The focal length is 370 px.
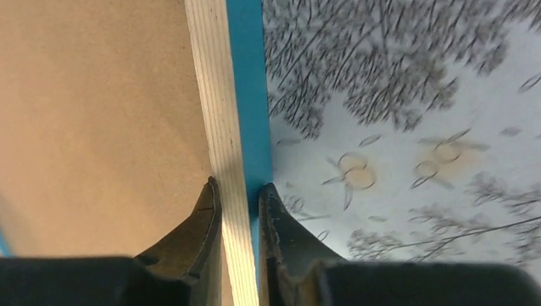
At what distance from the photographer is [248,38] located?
11.7cm

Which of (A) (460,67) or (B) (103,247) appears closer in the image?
(A) (460,67)

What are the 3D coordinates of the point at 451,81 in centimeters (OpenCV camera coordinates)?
(4.9, -2.0, 10.4)

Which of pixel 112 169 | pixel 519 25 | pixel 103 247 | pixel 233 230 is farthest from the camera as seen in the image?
pixel 103 247

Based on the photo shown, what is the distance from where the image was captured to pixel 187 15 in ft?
0.379

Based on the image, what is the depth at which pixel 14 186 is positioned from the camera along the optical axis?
0.891 feet

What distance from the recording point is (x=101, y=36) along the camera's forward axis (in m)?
0.146

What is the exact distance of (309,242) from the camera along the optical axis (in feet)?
0.285

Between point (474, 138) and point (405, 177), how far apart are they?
0.024 meters

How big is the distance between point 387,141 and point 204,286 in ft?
0.260

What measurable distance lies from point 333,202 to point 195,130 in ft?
0.201

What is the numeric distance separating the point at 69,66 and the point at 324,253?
0.493 ft

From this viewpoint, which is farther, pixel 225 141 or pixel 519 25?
pixel 225 141

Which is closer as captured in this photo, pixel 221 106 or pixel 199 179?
pixel 221 106

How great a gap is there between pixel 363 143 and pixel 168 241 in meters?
0.072

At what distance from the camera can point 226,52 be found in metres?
0.114

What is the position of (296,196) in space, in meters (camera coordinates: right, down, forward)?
(0.010, 0.018, 0.151)

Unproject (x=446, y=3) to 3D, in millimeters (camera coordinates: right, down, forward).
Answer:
(44, -38, 95)

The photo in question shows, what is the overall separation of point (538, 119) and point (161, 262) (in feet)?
0.326

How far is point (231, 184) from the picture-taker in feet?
0.447

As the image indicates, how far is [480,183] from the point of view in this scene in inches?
4.49

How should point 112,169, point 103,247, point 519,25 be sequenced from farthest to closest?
point 103,247
point 112,169
point 519,25

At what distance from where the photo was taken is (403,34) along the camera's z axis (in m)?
0.103
